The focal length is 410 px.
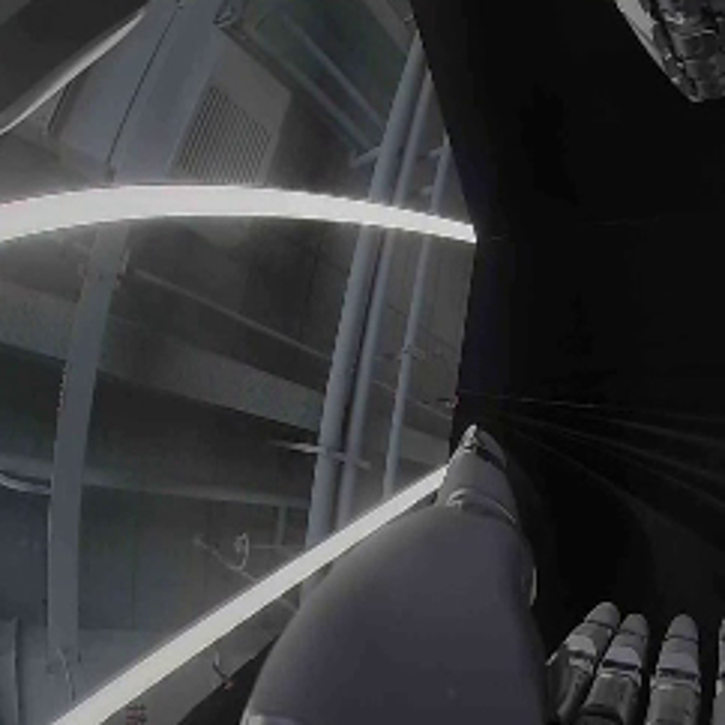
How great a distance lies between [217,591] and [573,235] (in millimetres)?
2468

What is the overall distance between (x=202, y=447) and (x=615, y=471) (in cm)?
207.3

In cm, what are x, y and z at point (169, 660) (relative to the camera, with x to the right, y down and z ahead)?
(-79.2, 82.4, 131.6)

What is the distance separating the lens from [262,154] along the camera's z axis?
251.2cm

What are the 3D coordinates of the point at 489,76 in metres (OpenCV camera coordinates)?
(0.376, -0.812, 1.274)

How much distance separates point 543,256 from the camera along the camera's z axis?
5.094 ft

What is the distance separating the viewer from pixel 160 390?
6.773ft

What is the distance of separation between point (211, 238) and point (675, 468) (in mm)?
2372

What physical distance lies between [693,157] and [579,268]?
21.24 inches

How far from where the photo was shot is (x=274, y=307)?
99.28 inches

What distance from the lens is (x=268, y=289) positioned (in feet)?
8.207

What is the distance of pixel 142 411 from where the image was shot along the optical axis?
2079mm

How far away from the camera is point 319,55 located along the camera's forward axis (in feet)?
8.600

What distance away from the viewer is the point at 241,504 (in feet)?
7.980

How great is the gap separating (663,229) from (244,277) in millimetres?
2121

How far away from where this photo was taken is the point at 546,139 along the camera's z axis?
4.231 feet

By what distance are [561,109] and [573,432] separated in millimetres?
875

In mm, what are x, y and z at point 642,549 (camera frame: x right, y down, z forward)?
(723, 375, 826)

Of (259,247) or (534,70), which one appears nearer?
(534,70)

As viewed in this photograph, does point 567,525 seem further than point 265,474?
No

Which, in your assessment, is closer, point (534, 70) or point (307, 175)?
point (534, 70)
